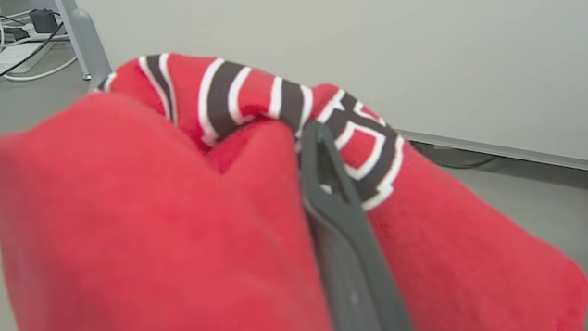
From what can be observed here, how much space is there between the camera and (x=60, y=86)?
3.546 ft

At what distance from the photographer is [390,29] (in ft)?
2.091

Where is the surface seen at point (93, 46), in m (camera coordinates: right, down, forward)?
(-0.394, -0.232, 0.862)

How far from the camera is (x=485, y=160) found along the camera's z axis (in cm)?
80.5

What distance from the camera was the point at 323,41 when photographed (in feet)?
2.260

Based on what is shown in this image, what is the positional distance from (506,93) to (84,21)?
29.41 inches

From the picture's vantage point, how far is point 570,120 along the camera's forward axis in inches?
25.43

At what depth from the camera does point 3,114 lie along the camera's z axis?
3.304 feet

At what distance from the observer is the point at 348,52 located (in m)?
0.689

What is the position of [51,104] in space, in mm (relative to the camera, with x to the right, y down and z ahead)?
(-555, -140, 1021)

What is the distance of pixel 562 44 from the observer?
571mm

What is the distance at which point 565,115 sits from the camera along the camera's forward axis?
2.108 ft

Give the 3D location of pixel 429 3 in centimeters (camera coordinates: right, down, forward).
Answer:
(18.3, -22.0, 59.1)
